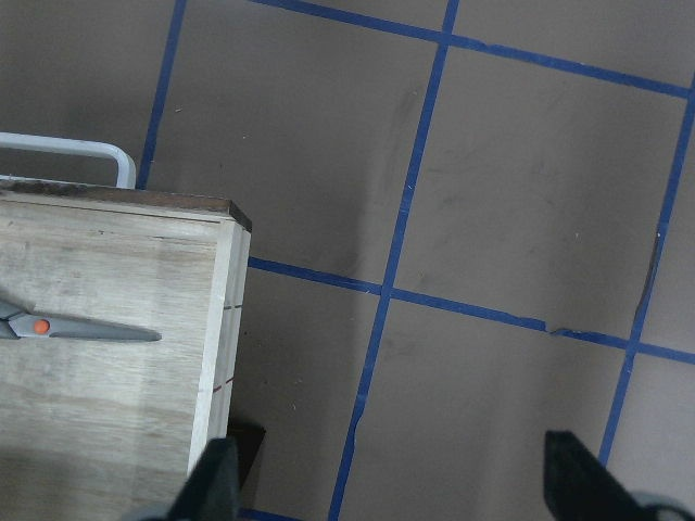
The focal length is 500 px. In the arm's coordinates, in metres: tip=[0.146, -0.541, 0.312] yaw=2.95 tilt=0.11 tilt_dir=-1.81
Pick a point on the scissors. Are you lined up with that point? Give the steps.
Scissors: pixel (17, 322)
Going straight down, the gripper lands at: (364, 326)
Error right in the picture ~ -0.247 m
Error up in the picture ~ 0.021 m
Picture right, in the arm's axes = (cos(yaw), sin(yaw)) = (cos(2.95), sin(2.95)) = (-0.982, 0.190)
Picture up, in the arm's axes = (-sin(yaw), cos(yaw)) = (-0.190, -0.982)
Move = error right * picture right + error up * picture up = -0.247 * (-0.982, 0.190) + 0.021 * (-0.190, -0.982) = (0.239, -0.068) m
Goal = tip + move = (0.146, -0.541) + (0.239, -0.068) = (0.385, -0.609) m
Length of the move = sqrt(0.239**2 + (-0.068)**2) = 0.248 m
Lined up (within 0.02 m)? 0.248 >= 0.02, so no
